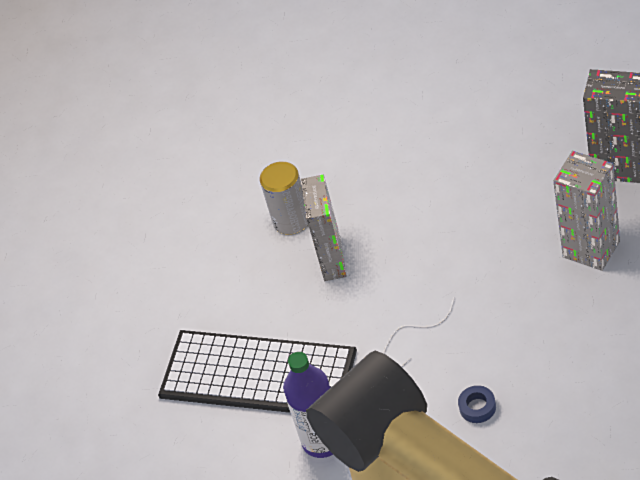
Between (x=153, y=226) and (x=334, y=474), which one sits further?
(x=153, y=226)

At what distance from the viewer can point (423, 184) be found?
10.909 ft

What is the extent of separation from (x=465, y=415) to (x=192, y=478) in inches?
17.16

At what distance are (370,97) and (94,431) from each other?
2.628ft

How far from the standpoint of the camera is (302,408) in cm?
291.0

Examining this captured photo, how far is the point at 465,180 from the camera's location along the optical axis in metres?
3.314

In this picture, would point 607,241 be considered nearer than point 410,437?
No

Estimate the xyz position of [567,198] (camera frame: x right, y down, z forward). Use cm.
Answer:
(38.6, -6.5, 304.2)

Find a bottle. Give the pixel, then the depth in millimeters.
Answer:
(301, 396), 2895 millimeters

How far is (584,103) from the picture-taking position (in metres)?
3.123

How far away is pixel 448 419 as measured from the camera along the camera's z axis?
3.019m

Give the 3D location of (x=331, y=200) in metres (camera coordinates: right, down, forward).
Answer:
(0.020, -0.068, 3.338)

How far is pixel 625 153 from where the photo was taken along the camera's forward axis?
3.194 m

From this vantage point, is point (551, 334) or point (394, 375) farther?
point (551, 334)

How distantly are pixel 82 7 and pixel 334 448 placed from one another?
5.066ft

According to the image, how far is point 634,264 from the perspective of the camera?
3.143 metres

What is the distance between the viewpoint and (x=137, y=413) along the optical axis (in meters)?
3.129

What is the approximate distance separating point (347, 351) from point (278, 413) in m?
0.149
